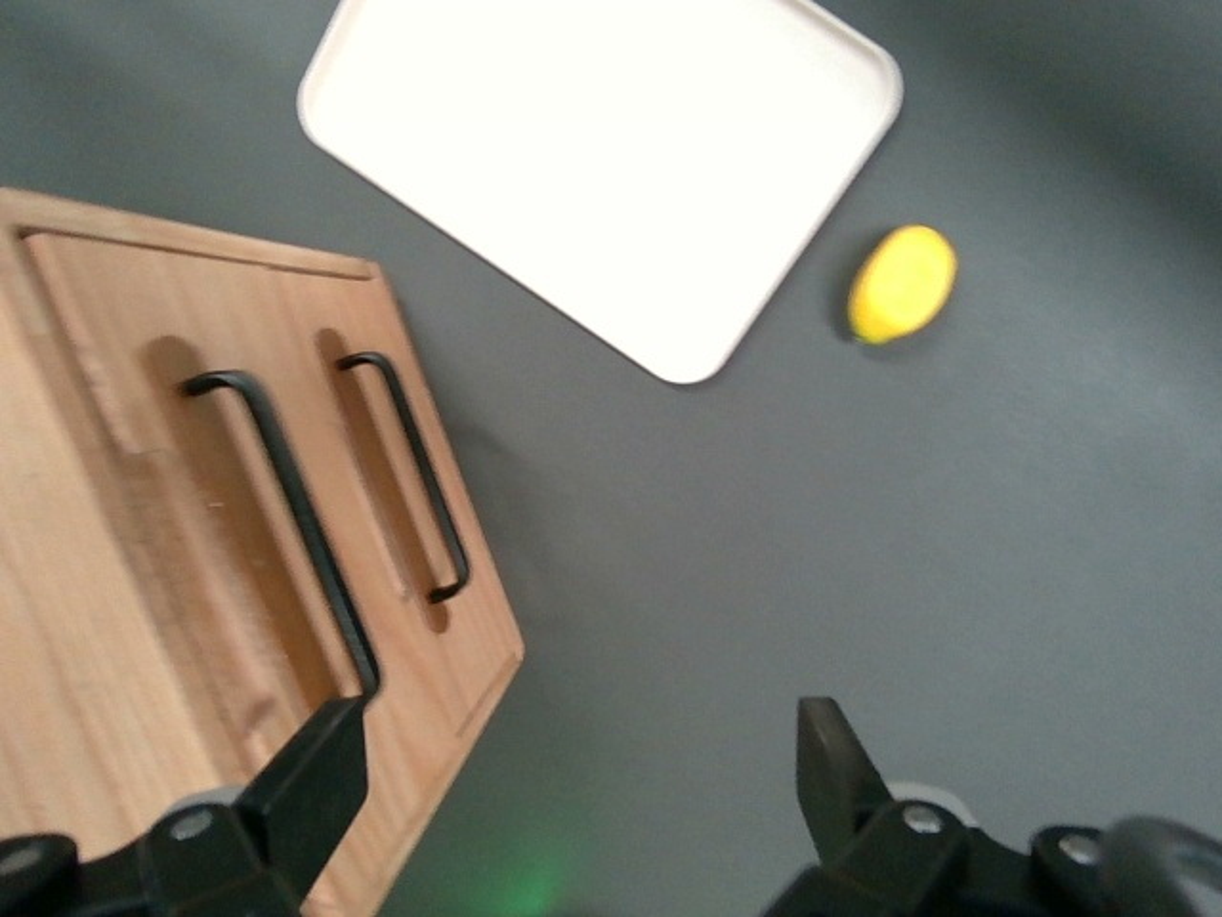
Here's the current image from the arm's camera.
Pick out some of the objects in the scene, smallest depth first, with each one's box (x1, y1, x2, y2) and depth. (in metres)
1. wooden cabinet: [0, 191, 521, 915], 0.274 m
2. yellow lemon: [848, 225, 957, 344], 0.492 m
3. white tray: [298, 0, 901, 382], 0.534 m

